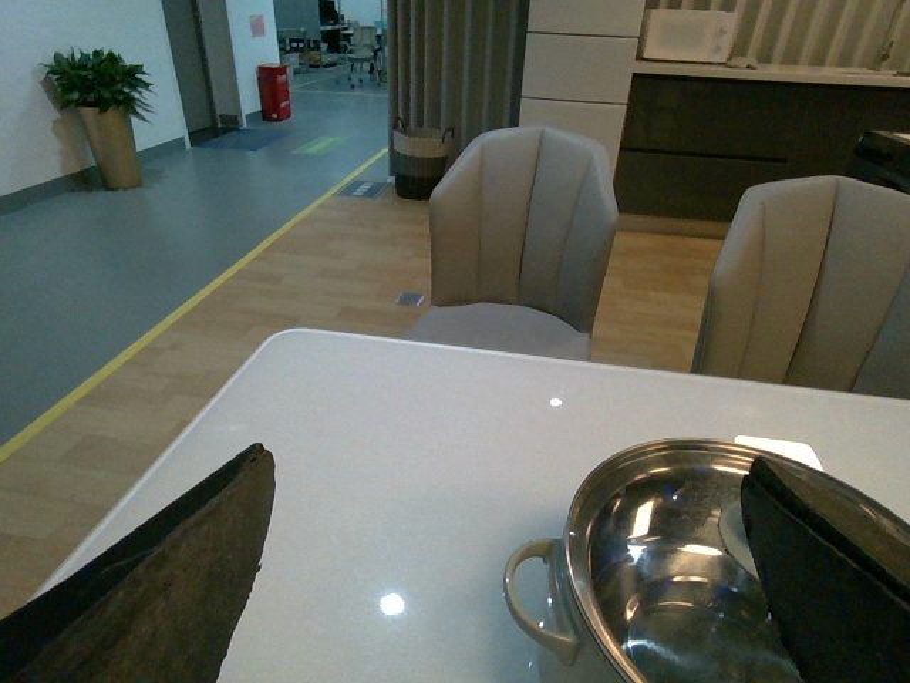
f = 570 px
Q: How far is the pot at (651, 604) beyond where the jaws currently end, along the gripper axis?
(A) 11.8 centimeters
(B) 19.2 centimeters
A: (B) 19.2 centimeters
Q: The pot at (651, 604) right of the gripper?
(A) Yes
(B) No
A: (A) Yes
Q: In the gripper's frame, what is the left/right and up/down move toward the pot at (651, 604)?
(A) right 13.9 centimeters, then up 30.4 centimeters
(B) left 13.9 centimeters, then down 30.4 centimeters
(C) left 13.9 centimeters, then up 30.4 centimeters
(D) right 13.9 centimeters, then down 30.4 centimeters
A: (D) right 13.9 centimeters, then down 30.4 centimeters
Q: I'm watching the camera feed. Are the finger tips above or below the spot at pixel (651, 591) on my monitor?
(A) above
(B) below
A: (A) above
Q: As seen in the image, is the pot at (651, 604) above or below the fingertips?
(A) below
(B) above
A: (A) below
